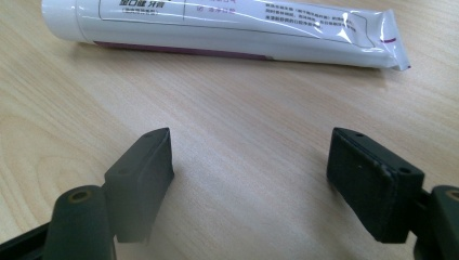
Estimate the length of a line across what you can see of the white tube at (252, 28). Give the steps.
Actual span: about 19.9 cm
Edge pixels: (41, 11), (401, 40)
Apparent span = sqrt((401 - 41)^2 + (40 - 11)^2) = 361 px
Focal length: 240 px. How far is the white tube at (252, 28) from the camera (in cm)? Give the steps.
Depth = focal length * actual span / apparent span = 240 * 19.9 / 361 = 13.2 cm
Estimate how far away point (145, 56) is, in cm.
14.4
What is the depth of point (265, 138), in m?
0.115
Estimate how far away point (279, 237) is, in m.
0.094
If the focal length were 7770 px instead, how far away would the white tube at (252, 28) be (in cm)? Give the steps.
Depth = focal length * actual span / apparent span = 7770 * 19.9 / 361 = 428.3 cm
